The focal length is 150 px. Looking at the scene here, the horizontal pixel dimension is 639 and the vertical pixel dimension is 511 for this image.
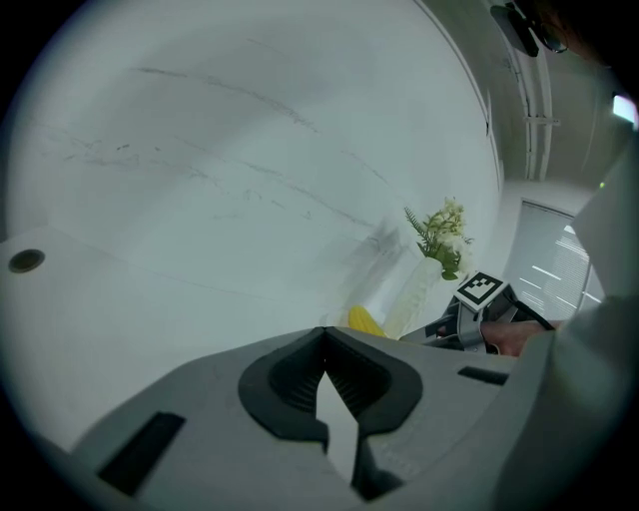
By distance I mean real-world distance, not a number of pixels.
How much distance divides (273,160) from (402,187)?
31.4 cm

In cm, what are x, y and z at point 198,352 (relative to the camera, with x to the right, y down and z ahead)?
(-27.4, 22.0, 24.5)

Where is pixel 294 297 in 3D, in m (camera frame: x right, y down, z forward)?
(-0.056, 0.091, 0.307)

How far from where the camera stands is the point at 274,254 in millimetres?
260

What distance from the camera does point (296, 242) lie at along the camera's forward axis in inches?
10.63

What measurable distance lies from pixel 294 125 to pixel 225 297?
0.321 metres

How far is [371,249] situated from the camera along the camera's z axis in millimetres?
360

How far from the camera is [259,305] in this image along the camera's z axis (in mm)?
278

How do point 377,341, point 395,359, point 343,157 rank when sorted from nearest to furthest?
point 395,359 → point 377,341 → point 343,157

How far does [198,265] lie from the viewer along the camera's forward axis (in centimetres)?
20.7

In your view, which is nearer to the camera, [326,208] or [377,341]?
[377,341]

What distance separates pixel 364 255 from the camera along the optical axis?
0.357 metres

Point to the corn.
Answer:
[365,321]

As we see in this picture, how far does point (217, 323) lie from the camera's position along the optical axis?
250 millimetres

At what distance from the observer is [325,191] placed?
0.859ft

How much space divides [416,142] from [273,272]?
0.488m

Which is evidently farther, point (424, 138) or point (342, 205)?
point (424, 138)

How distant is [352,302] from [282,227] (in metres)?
0.277
